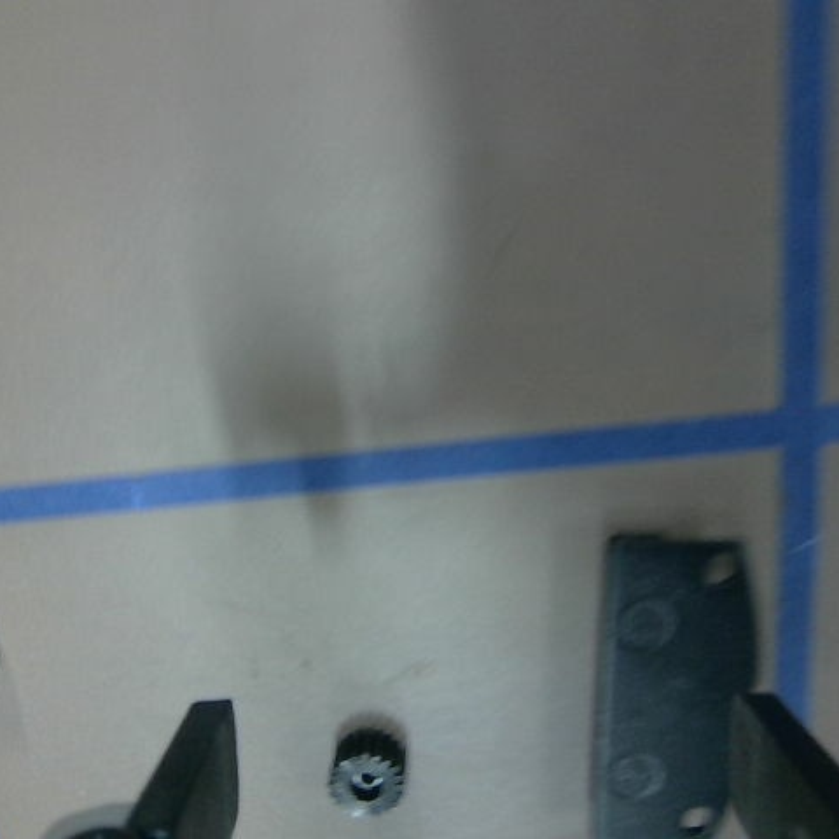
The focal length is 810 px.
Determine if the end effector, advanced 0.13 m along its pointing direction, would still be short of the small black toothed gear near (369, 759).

No.

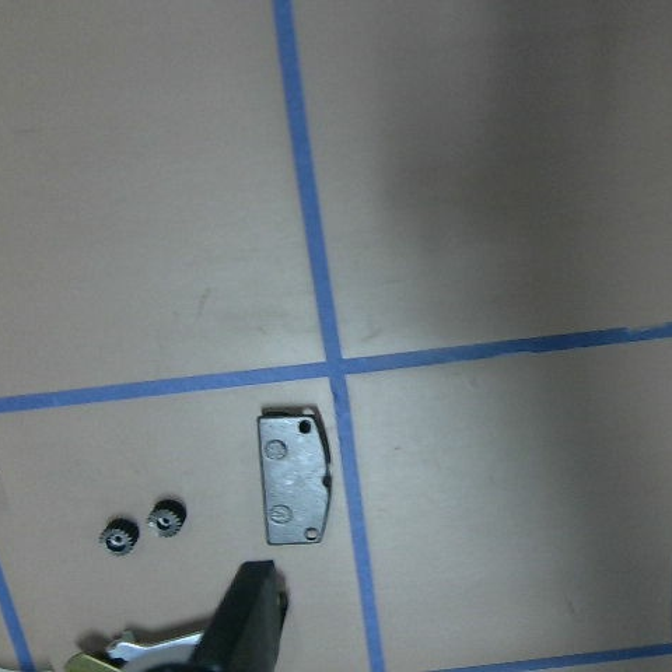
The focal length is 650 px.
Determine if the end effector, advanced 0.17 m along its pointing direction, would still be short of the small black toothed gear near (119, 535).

Yes.

